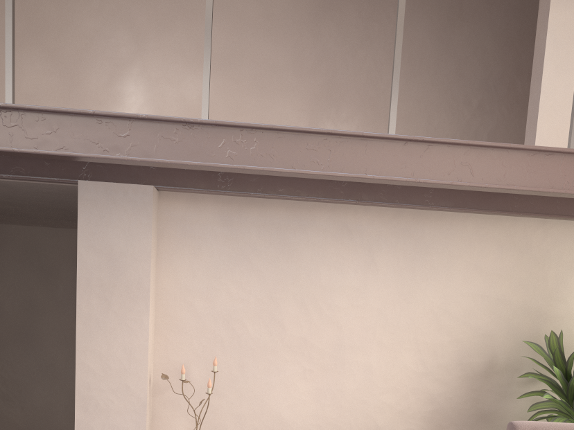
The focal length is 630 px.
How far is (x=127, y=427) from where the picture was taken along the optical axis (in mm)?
3384

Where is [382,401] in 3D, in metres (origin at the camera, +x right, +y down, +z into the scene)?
(0.58, 1.09, 3.65)

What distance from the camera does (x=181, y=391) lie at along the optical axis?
3.61m

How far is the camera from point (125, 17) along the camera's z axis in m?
5.77

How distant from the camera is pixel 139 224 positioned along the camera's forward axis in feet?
11.6

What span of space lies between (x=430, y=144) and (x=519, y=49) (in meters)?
3.22

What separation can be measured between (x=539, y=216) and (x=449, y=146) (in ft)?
3.35

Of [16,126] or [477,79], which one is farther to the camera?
[477,79]

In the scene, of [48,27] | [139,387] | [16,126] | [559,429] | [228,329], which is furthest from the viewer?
[48,27]

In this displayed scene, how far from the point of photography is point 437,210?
3820 millimetres

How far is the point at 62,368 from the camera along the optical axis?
5.91 m

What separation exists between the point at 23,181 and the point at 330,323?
1.91 metres

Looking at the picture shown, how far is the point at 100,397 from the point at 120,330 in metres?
0.40

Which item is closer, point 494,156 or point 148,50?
point 494,156

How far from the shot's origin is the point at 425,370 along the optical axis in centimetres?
369

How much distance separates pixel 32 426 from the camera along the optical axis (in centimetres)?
582

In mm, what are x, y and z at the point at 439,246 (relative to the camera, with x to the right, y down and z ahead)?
(897, 184, 3793)

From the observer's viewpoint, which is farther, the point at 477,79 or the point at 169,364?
the point at 477,79

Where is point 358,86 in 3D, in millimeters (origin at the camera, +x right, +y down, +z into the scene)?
(599, -1035, 5788)

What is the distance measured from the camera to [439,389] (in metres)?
3.68

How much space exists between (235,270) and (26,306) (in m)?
3.18

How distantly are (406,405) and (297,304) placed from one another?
903mm

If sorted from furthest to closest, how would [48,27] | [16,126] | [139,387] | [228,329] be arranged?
[48,27]
[228,329]
[139,387]
[16,126]
